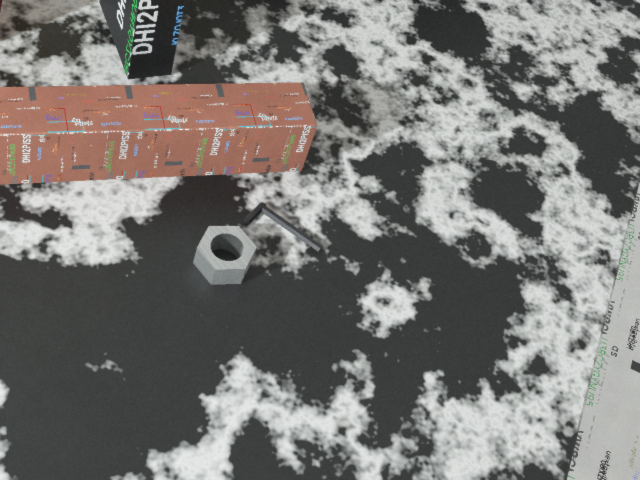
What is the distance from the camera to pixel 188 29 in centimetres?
76.6

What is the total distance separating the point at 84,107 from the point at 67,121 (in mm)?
16

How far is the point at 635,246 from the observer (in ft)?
6.19

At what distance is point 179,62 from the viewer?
74.4 cm

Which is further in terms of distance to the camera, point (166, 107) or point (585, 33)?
point (585, 33)

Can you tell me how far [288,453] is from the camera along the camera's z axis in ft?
1.93

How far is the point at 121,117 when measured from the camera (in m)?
0.64

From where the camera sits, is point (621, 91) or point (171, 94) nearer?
point (171, 94)

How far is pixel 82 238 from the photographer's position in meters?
0.64

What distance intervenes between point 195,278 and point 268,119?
112 mm

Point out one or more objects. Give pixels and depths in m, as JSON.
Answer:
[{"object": "hex key", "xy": [282, 223], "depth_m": 0.678}]

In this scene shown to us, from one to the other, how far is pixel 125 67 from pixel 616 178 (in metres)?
0.37

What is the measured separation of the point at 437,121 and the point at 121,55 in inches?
9.11

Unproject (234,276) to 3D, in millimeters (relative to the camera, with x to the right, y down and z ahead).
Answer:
(-52, 22, 639)

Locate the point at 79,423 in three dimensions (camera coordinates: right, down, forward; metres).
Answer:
(-0.130, 0.099, 0.570)

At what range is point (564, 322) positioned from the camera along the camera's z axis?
27.23 inches

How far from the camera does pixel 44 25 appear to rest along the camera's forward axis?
734 mm
